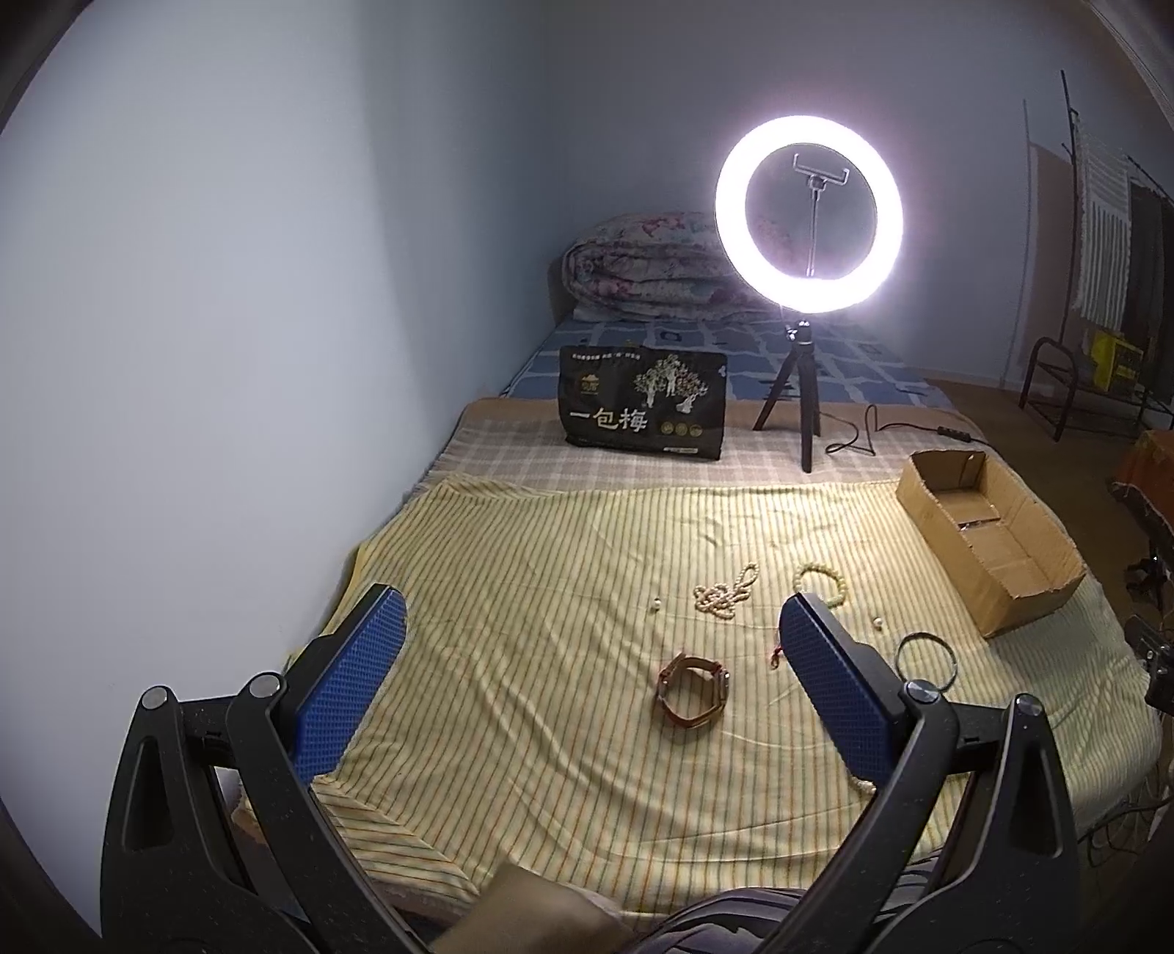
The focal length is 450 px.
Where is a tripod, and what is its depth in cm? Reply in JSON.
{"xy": [800, 359], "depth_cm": 56.1}
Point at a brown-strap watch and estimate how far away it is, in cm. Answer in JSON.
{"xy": [682, 660], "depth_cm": 33.7}
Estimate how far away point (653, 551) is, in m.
0.471
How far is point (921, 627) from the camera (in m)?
0.332
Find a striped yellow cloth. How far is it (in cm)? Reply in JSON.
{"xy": [515, 737], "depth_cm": 30.2}
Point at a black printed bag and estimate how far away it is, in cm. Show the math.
Position in the image: (625, 398)
Edges: (558, 394), (724, 406)
Size in the image = √((724 - 558)² + (406 - 394)²) = 166 px
Real size ≈ 23.4 cm
Depth = focal length · real size / size in the image = 450 · 23.4 / 166 = 63.4 cm
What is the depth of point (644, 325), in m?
1.269
